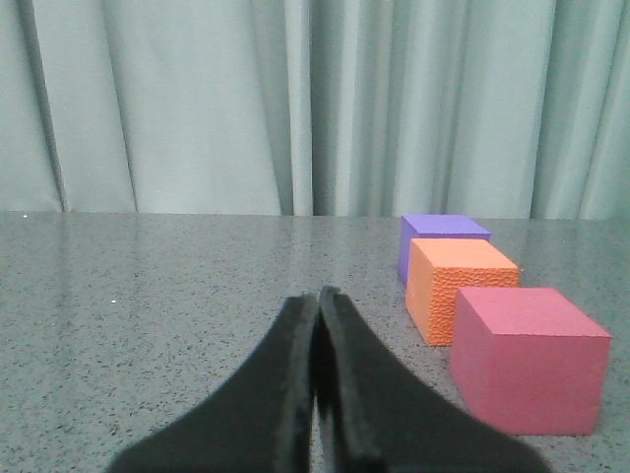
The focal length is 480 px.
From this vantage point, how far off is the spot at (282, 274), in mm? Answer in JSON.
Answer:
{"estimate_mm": 464}
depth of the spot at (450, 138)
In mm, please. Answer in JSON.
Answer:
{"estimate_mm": 689}
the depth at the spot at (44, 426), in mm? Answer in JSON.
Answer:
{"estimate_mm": 254}
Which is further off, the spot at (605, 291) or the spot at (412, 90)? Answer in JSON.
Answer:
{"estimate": "spot at (412, 90)"}
